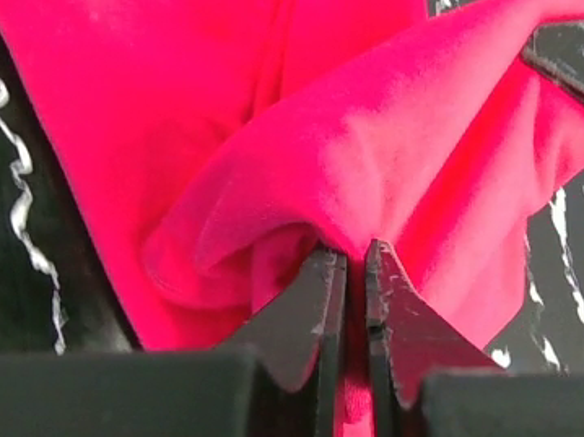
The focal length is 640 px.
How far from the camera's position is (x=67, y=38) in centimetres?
21.6

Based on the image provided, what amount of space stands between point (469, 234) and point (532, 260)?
0.198 meters

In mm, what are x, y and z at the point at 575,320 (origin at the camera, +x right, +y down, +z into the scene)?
(166, 61, 360)

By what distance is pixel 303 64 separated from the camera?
23.0 centimetres

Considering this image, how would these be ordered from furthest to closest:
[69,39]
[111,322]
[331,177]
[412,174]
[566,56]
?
[111,322] > [69,39] > [566,56] > [412,174] > [331,177]

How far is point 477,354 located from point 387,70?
0.345ft

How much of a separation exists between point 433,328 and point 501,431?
2.05 inches

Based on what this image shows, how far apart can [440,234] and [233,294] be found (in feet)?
0.208

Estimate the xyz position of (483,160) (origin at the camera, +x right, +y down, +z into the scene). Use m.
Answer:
(0.056, -0.017, 0.179)

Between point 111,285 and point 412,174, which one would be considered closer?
point 412,174

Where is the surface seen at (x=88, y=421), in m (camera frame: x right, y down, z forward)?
(-0.010, 0.010, 0.034)

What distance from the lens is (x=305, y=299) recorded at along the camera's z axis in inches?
4.06

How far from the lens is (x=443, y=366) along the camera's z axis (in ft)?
0.253

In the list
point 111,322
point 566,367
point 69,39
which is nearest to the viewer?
point 69,39

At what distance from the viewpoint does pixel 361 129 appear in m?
0.151

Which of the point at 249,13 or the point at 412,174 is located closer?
the point at 412,174

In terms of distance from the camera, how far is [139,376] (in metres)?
0.039

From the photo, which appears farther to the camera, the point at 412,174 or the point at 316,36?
the point at 316,36

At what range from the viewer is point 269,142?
15.1cm

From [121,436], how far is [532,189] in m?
0.176

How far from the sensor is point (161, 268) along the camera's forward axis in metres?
0.200

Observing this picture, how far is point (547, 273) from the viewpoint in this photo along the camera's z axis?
0.352 meters
